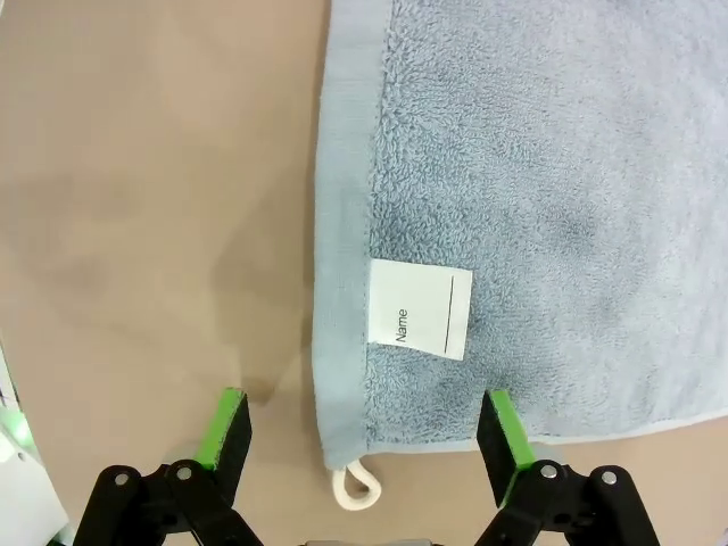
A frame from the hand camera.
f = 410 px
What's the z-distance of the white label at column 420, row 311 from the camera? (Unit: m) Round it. around 0.14 m
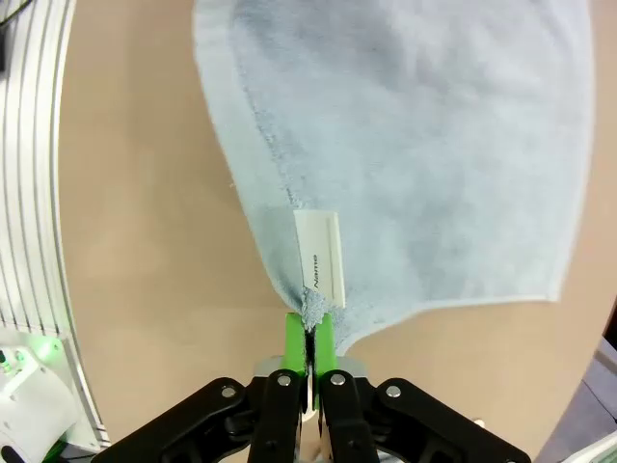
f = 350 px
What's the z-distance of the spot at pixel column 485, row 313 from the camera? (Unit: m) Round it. around 0.29 m
